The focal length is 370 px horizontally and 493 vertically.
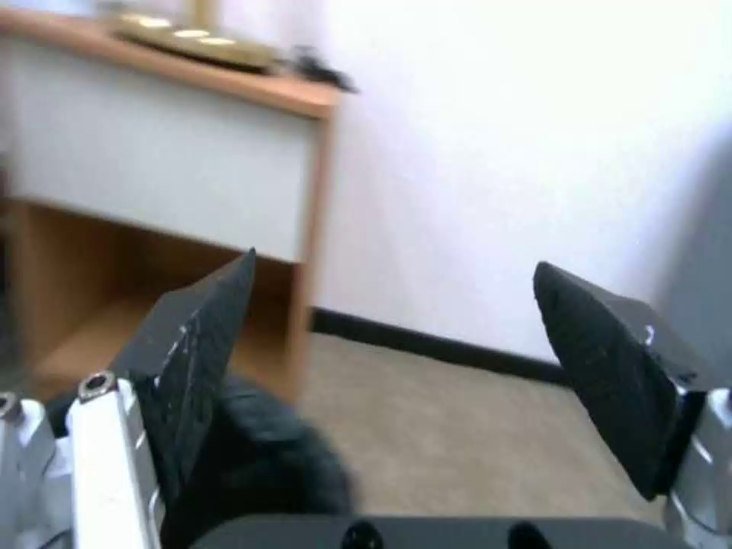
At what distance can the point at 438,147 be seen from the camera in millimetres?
800

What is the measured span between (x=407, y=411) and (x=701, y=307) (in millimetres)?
653

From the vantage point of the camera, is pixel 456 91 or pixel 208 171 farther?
pixel 456 91

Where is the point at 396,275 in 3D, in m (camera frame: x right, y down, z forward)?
(0.076, 0.004, 0.889)

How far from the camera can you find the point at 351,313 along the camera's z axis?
0.916 meters

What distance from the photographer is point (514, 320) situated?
0.934m

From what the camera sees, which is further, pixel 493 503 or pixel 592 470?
pixel 592 470

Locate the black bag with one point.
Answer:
(268, 464)

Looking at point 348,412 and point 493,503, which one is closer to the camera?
point 493,503

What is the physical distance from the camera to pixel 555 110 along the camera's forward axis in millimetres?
778

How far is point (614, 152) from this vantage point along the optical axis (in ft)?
2.643

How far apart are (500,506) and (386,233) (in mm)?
471

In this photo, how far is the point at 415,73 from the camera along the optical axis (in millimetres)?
753

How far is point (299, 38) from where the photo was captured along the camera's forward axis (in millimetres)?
730

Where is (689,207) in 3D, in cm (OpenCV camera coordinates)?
(74.9, -11.3, 84.4)

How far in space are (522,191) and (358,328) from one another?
0.450 m

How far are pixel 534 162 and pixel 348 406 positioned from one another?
0.563 m

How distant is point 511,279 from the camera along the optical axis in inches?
35.39
